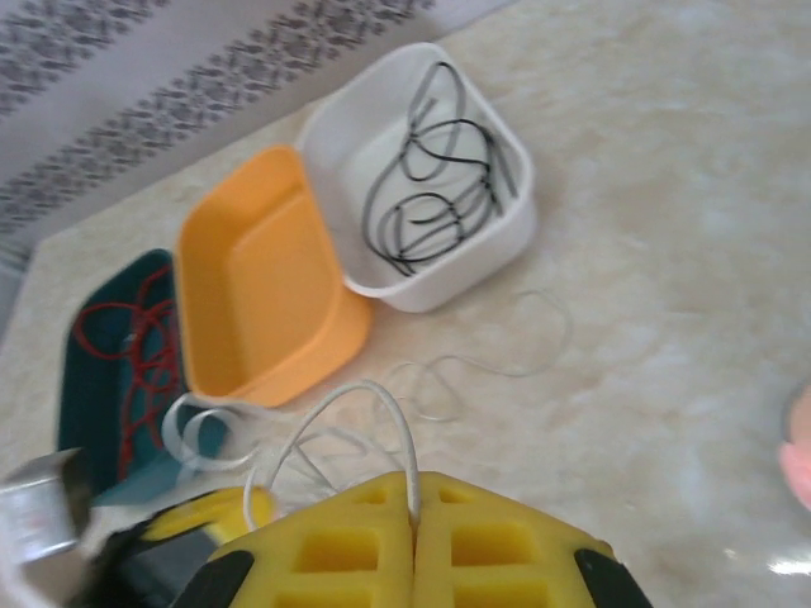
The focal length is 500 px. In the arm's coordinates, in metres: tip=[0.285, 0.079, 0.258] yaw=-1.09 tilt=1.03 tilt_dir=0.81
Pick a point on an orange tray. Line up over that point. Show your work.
Orange tray: at (271, 322)
Where the gripper would land: (609, 551)
Error right in the picture: about -0.270 m
Error up in the picture: about 0.207 m
Picture right, in the arm's axes = (cos(yaw), sin(yaw)) = (cos(-1.09), sin(-1.09)) = (0.462, -0.887)
Picture up, in the arm's axes = (-sin(yaw), cos(yaw)) = (0.887, 0.462)
Move = error right * picture right + error up * picture up = -0.270 * (0.462, -0.887) + 0.207 * (0.887, 0.462) = (0.059, 0.335) m
Goal = tip + move = (0.285, 0.079) + (0.059, 0.335) = (0.344, 0.414) m
Distance to move = sqrt(0.059^2 + 0.335^2) = 0.340 m
Already lined up (within 0.02 m)? 0.340 >= 0.02, so no
